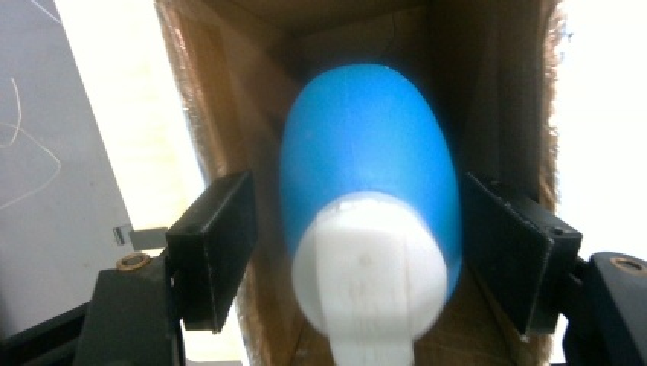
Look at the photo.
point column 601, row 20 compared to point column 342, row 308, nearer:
point column 342, row 308
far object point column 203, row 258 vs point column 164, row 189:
point column 164, row 189
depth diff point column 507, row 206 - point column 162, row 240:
-25.3 cm
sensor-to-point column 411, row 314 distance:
6.2 cm
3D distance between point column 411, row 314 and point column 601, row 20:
25.7 cm
